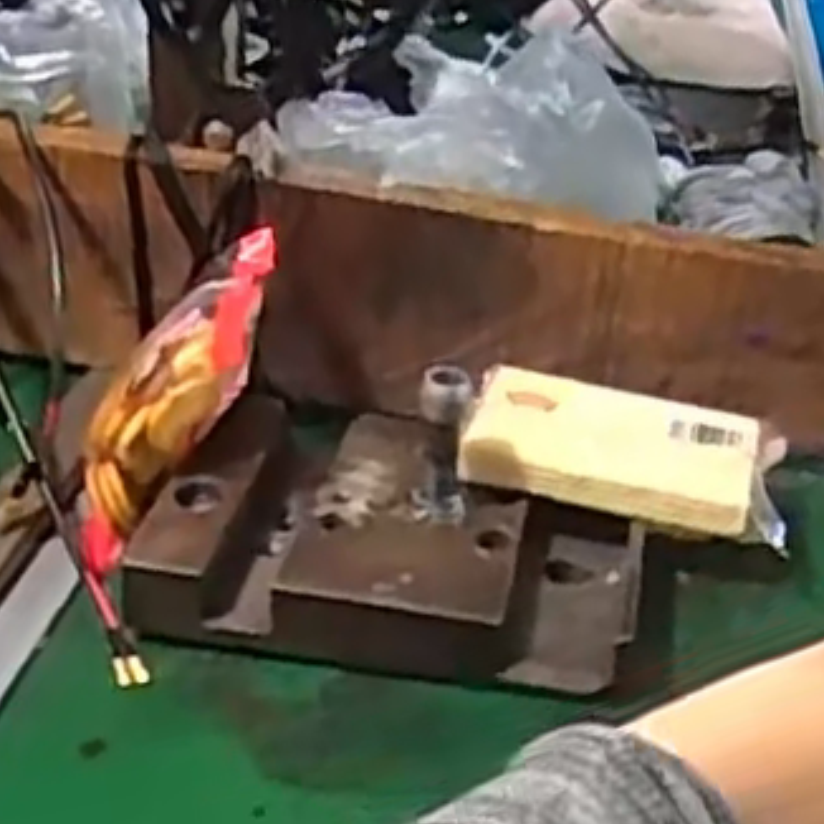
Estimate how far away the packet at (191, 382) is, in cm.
47.9
